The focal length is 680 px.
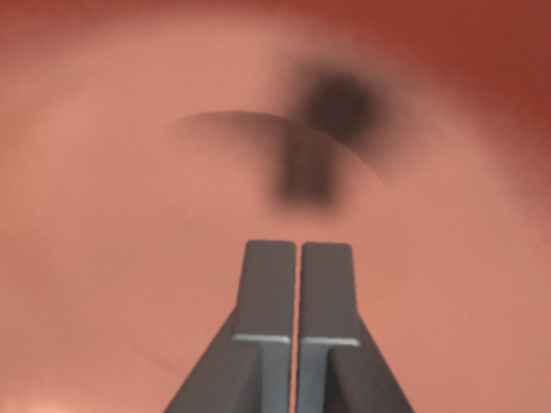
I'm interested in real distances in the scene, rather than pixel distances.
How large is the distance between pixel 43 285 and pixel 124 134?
0.151 ft

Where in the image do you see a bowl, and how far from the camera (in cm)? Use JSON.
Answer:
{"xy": [299, 111], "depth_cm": 14.1}

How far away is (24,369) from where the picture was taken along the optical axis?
171mm

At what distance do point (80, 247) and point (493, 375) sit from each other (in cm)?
10.2

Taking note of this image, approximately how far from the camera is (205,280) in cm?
16.3

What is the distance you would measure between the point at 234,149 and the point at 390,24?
0.144 feet

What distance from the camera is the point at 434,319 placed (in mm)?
162

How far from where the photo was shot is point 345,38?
0.127 m

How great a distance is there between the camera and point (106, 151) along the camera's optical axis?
14.9cm

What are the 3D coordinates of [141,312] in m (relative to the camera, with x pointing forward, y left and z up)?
(0.169, 0.033, -0.026)

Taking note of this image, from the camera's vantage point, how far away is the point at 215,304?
166 millimetres

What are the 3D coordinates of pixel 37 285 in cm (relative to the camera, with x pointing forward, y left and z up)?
(16.6, 5.8, -1.9)

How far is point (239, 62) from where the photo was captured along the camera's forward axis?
136 millimetres

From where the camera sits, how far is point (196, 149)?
147mm
